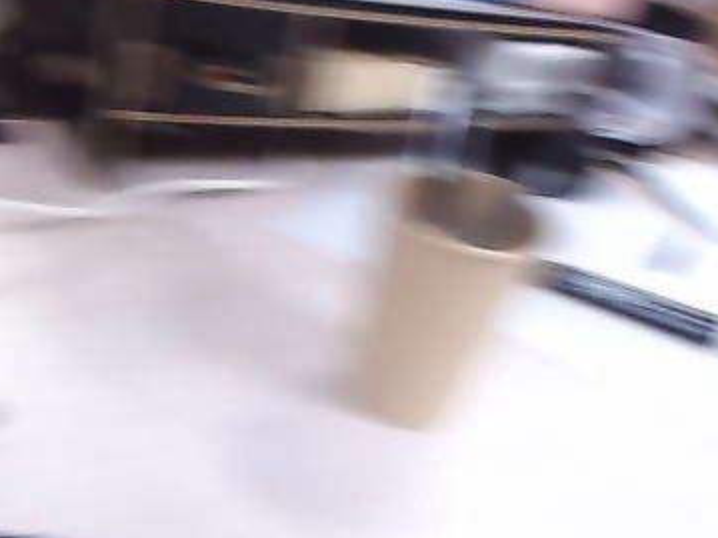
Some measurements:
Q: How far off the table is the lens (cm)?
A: 23.1
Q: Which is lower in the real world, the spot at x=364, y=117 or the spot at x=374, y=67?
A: spot at x=364, y=117
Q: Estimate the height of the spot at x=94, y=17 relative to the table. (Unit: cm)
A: 8.3
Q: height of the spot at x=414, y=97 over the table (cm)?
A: 5.1
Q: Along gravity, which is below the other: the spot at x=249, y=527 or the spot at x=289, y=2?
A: spot at x=249, y=527
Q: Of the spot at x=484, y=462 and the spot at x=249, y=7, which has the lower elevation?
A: spot at x=484, y=462
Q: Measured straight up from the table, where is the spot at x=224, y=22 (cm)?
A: 9.4
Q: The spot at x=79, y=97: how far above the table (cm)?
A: 3.7
